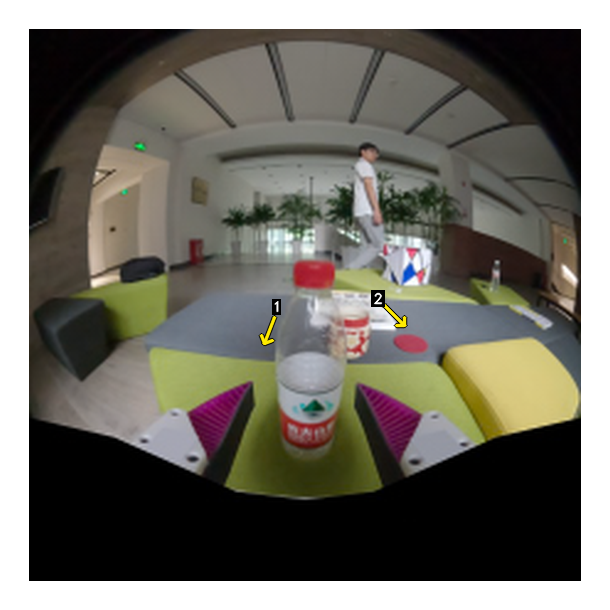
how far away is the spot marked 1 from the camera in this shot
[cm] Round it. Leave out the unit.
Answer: 50
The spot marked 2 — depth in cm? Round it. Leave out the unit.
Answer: 60
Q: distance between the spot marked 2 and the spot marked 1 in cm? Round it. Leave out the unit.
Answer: 41
